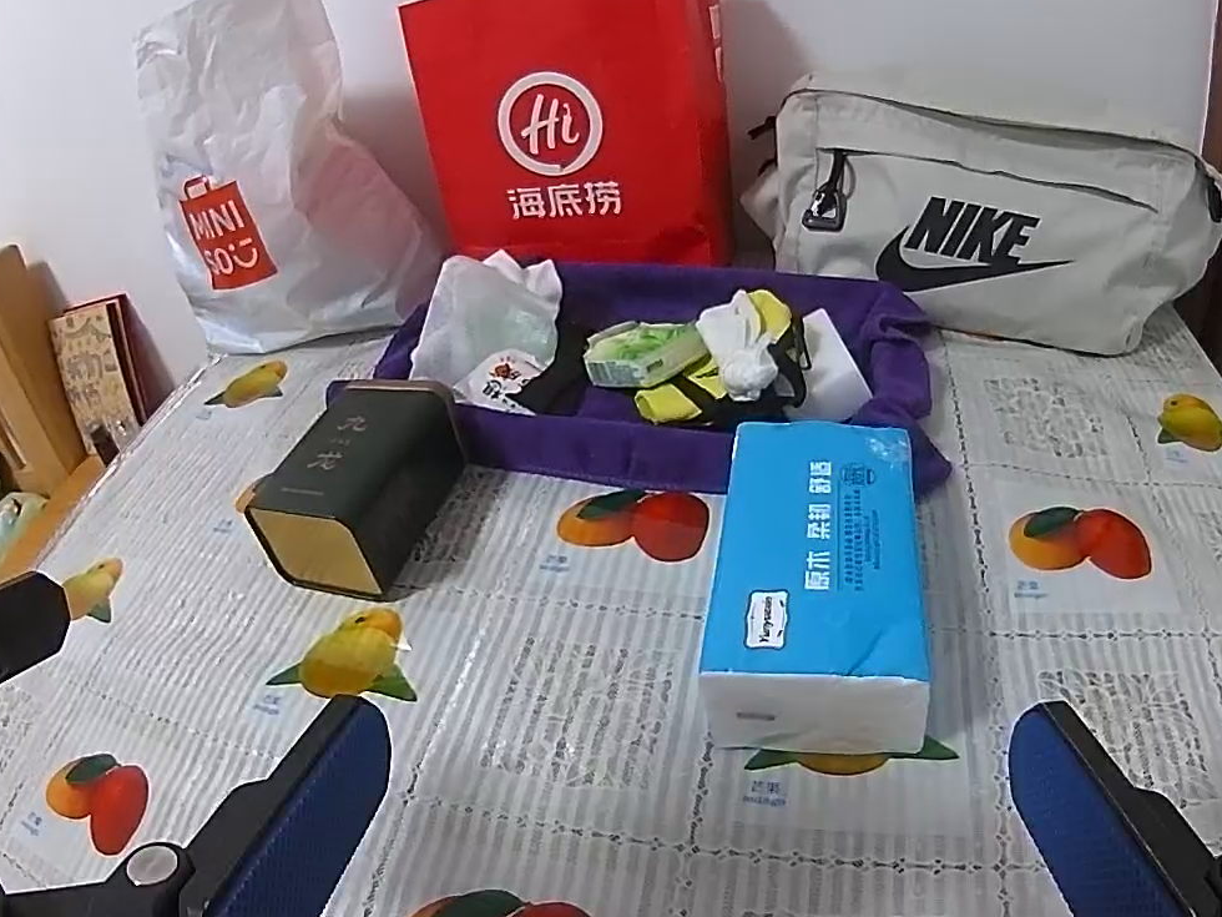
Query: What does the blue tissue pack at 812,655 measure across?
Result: Maybe 8.4 cm.
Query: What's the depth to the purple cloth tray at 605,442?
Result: Close to 43.3 cm.
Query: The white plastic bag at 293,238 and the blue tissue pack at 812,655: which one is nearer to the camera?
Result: The blue tissue pack sits closer.
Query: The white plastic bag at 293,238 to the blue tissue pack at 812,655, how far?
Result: approx 51.0 cm
